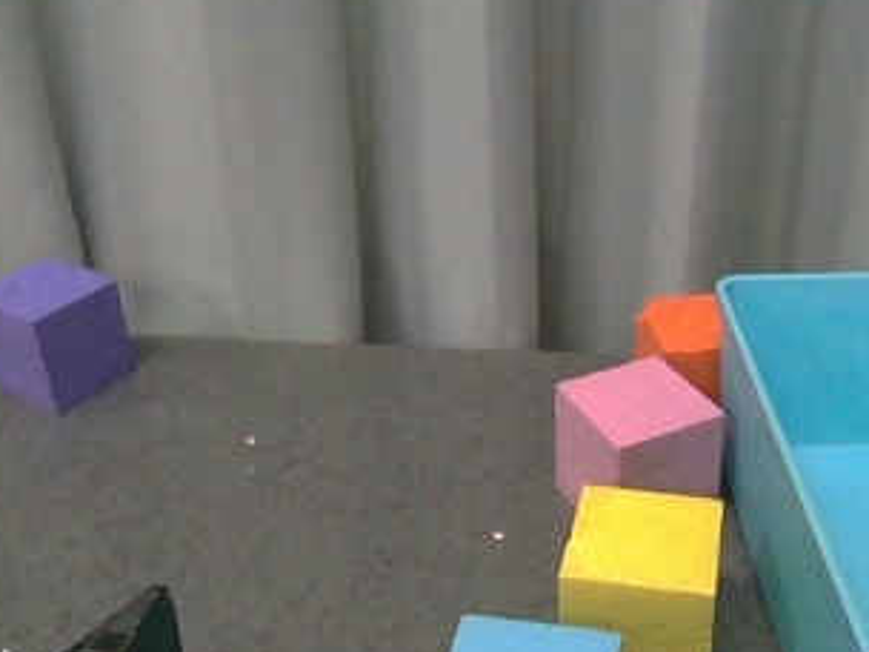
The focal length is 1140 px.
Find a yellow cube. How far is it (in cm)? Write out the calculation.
Pixel: (638, 564)
Endpoints: (562, 589), (713, 603)
Size in the image = √((713 - 562)² + (603 - 589)²) = 152 px
True size ≈ 5.8 cm
Distance = focal length × true size / size in the image = 1140 × 5.8 / 152 = 43.5 cm
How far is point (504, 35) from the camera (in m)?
0.624
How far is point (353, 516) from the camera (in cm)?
56.8
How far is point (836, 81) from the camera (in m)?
0.681
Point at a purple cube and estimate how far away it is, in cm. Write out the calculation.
Pixel: (50, 321)
Endpoints: (28, 265), (79, 401)
Size in the image = √((79 - 28)² + (401 - 265)²) = 145 px
True size ≈ 8.8 cm
Distance = focal length × true size / size in the image = 1140 × 8.8 / 145 = 69.2 cm
